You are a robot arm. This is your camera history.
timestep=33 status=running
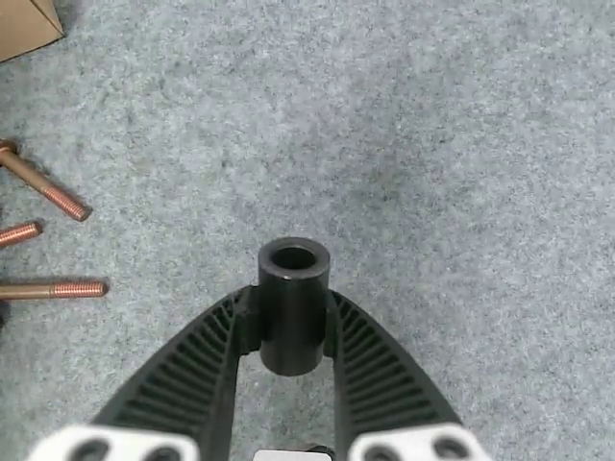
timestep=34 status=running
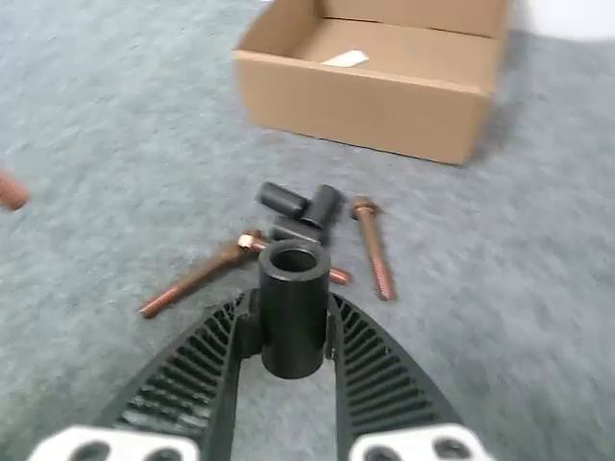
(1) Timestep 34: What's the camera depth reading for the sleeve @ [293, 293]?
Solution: 0.114 m
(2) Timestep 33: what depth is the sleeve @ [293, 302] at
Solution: 0.117 m
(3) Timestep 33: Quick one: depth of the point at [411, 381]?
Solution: 0.092 m
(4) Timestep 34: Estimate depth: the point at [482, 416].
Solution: 0.229 m
